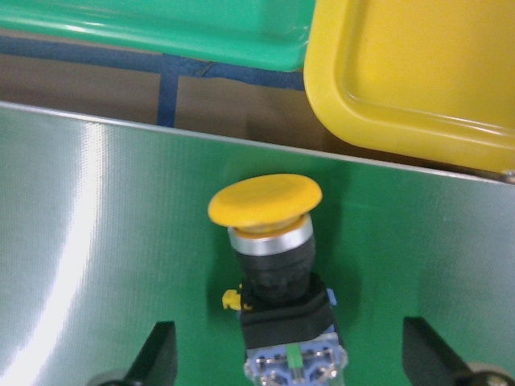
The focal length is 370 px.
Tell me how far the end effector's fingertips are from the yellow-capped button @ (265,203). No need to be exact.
approx. 6 cm
